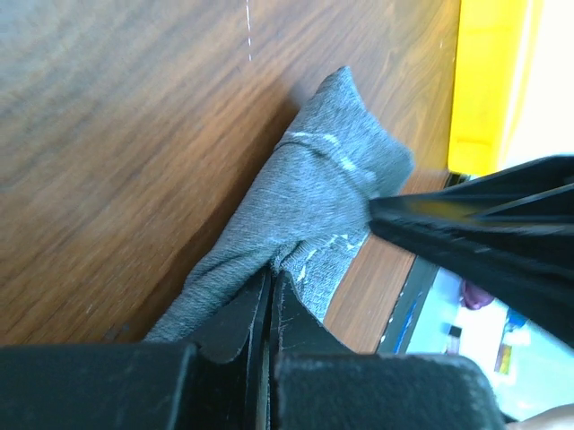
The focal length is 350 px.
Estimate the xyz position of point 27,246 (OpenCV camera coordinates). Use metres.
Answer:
(-0.063, 0.007, 0.082)

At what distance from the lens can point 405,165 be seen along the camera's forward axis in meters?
0.152

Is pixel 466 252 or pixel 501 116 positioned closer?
pixel 466 252

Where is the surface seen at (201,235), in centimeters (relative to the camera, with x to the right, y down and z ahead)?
(-3.3, 0.6, 12.8)

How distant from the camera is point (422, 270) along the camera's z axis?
456 mm

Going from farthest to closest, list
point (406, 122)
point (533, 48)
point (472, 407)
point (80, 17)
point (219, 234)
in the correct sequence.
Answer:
point (533, 48) → point (406, 122) → point (219, 234) → point (80, 17) → point (472, 407)

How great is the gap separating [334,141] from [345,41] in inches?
3.22

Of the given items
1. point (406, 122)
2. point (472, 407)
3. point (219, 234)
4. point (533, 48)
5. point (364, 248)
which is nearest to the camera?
point (472, 407)

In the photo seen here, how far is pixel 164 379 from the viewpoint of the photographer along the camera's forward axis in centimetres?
3.2

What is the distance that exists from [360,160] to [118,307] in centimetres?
10.1

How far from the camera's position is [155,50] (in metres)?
0.099

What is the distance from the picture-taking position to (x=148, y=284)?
0.113m

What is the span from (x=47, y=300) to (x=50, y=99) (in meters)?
0.050

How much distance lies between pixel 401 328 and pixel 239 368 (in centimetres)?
41.1

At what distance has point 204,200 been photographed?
0.412ft

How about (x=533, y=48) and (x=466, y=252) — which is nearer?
(x=466, y=252)

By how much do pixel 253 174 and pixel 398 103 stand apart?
17.3cm

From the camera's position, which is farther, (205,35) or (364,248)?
(364,248)

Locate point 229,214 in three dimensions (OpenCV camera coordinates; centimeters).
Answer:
(-2.5, -0.1, 13.8)

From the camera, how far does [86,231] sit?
0.093 metres

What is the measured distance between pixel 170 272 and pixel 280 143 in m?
0.063

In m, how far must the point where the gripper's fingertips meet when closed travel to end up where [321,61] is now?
0.105

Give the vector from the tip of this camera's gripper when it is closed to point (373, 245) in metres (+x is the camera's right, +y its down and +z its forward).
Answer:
(0.074, -0.002, 0.138)

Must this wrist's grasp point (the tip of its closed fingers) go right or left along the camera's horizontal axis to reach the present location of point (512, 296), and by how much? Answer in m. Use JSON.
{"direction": "right", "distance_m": 0.076}

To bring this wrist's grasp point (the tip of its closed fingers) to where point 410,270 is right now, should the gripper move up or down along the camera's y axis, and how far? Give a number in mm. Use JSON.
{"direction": "down", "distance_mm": 37}

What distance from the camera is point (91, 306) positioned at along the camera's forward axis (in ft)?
0.323

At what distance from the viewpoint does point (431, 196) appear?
5.41 inches
